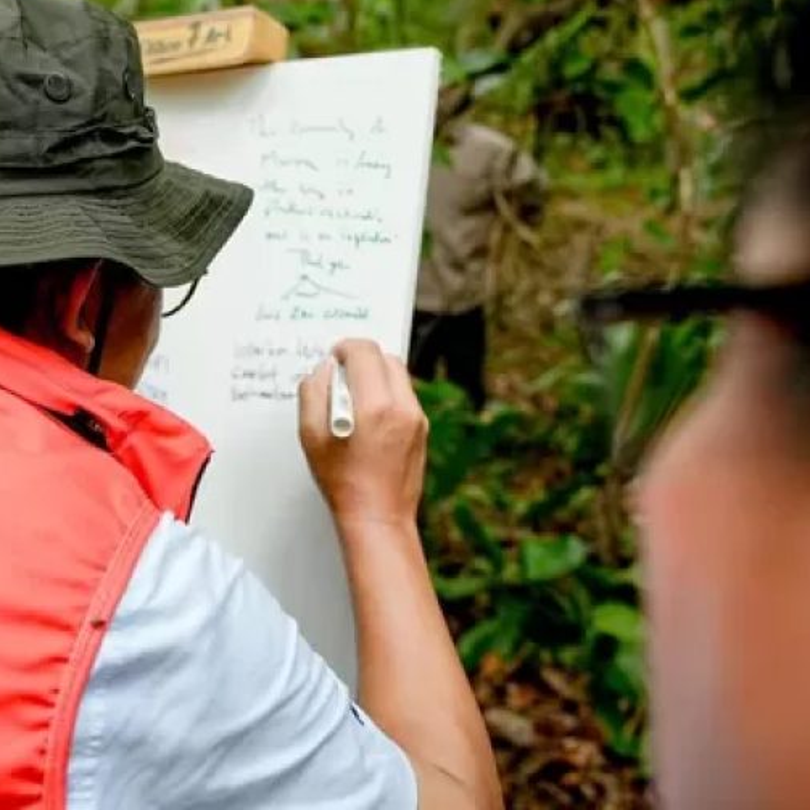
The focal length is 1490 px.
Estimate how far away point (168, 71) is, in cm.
132.9
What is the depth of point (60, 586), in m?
0.82
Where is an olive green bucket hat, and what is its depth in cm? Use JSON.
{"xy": [7, 153], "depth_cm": 97.8}
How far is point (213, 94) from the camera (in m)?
1.34
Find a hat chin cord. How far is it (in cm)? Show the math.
Pixel: (100, 327)
Edge pixels: (95, 376), (105, 274)
Span in pixels = sqrt((105 - 95)^2 + (376 - 274)^2) = 102 px
Physical span ≈ 7.2 cm
Distance from the camera = focal length * physical span / span in pixels = 1490 * 7.2 / 102 = 105.2 cm
